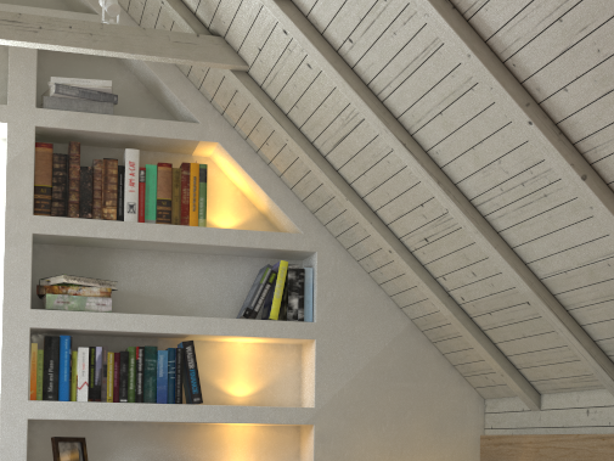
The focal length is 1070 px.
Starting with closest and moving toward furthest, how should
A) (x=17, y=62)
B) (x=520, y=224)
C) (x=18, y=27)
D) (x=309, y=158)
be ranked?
(x=520, y=224), (x=18, y=27), (x=309, y=158), (x=17, y=62)

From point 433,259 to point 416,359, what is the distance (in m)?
0.67

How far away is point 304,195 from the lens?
13.2ft

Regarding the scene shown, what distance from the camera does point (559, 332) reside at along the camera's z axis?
3.13 metres

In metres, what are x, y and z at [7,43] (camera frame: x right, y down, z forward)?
(-0.91, -0.56, 3.42)

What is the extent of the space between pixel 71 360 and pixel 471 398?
1530 mm

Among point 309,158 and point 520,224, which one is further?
point 309,158

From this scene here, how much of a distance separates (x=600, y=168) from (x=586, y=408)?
114 centimetres

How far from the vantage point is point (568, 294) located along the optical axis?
3.03 meters

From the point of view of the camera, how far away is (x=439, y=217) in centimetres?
331

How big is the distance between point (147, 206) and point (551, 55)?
79.0 inches

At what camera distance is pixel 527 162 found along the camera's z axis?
2.71 meters

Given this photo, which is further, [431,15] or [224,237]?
[224,237]

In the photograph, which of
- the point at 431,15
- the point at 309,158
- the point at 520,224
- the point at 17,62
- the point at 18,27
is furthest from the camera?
the point at 17,62

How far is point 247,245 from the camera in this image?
4.02 metres

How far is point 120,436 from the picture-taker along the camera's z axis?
396cm

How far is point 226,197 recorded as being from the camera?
424 centimetres

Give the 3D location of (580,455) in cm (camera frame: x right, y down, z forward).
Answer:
(83, 68, 317)

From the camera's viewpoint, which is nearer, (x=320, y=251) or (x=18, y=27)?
(x=18, y=27)

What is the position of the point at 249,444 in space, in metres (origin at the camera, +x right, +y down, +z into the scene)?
(-0.22, 0.83, 4.08)

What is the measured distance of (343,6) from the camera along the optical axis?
287 centimetres

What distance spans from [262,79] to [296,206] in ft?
2.15

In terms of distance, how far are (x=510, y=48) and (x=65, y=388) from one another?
2.11 meters
